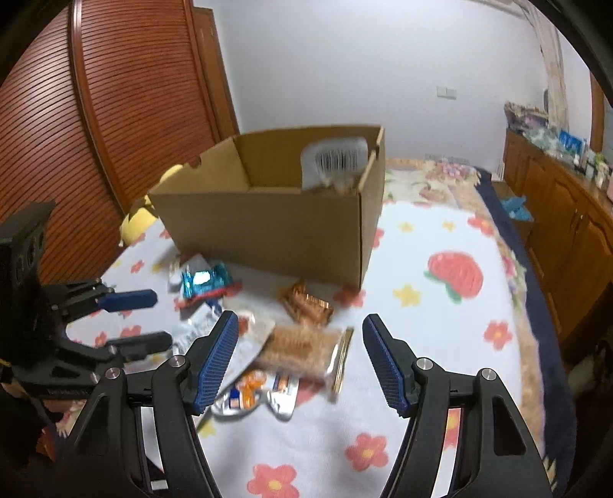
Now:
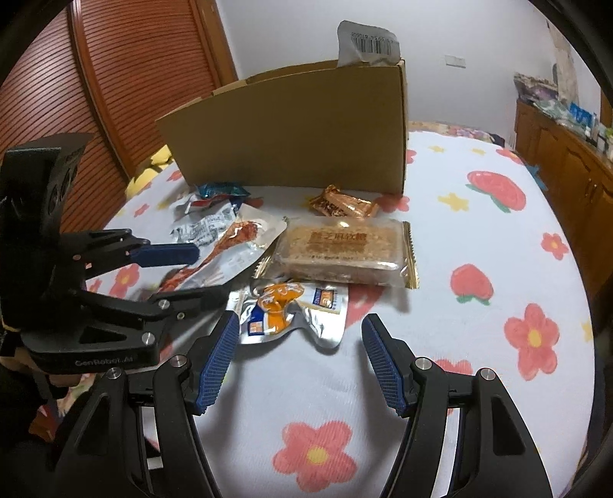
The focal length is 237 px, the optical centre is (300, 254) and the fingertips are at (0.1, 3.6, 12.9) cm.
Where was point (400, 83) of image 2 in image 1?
[359, 207]
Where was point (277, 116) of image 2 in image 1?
[253, 221]
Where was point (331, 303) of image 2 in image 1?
[286, 388]
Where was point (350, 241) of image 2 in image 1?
[299, 348]
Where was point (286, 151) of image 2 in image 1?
[262, 247]
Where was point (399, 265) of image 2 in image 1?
[331, 369]
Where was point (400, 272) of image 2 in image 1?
[332, 375]
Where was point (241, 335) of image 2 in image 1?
[224, 406]
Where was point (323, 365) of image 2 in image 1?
[280, 428]
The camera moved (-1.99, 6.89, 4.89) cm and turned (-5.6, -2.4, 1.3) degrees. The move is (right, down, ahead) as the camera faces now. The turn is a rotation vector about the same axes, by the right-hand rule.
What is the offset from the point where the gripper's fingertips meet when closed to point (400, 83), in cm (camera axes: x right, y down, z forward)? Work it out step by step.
In image 1: (359, 207)
Lens distortion: too large to triangulate
Depth by eye ≈ 12.6 cm
Right of the camera ≈ 7.2 cm
Down from the camera ≈ -12.3 cm
From the fingertips = (right, down, depth) - fingertips = (7.2, -12.3, 12.6) - (0.1, 3.6, 12.9) = (7.1, -15.9, -0.3) cm
Is that point where the fingertips would close? no
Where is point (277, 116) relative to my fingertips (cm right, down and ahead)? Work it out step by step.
In image 1: (253, 221)
Lens distortion: too large to triangulate
Depth by eye ≈ 18.7 cm
Right of the camera ≈ -2.0 cm
Down from the camera ≈ -12.5 cm
From the fingertips = (right, down, depth) - fingertips = (-2.0, -12.5, 18.7) - (0.1, 3.6, 12.9) = (-2.1, -16.1, 5.8) cm
Is that point where the fingertips would close? no
